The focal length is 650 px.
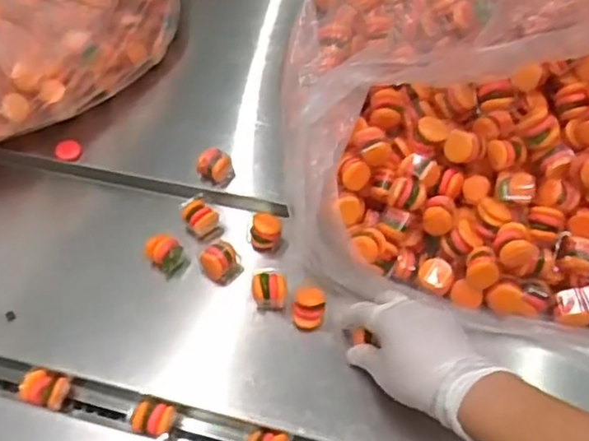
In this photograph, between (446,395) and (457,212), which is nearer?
(446,395)

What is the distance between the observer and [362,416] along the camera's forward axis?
1.796 ft

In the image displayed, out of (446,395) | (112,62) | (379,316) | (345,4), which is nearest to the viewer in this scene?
(446,395)

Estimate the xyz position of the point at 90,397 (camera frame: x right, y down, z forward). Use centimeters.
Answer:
(-18.6, 16.2, 58.7)

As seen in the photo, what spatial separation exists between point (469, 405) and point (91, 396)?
337 millimetres

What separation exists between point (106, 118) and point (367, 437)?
493 millimetres

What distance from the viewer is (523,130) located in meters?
0.602

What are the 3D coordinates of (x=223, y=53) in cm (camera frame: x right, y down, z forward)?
(-14.6, -34.5, 133.2)

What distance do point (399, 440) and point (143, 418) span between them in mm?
214

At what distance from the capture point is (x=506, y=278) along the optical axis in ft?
1.948

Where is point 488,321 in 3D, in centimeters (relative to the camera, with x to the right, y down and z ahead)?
(17.4, 9.0, 58.1)

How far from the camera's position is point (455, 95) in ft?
2.045

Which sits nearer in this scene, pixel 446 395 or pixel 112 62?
pixel 446 395

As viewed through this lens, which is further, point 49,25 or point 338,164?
point 49,25

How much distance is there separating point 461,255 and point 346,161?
0.454ft

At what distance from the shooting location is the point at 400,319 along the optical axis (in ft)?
1.701

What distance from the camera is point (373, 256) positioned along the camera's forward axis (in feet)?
1.911

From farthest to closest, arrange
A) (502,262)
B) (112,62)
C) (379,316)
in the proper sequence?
(112,62) > (502,262) > (379,316)

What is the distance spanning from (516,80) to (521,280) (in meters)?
0.191

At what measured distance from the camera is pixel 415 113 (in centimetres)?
63.5

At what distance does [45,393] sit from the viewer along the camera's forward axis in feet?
1.835

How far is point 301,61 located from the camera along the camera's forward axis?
0.642 m

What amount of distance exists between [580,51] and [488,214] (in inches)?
7.21
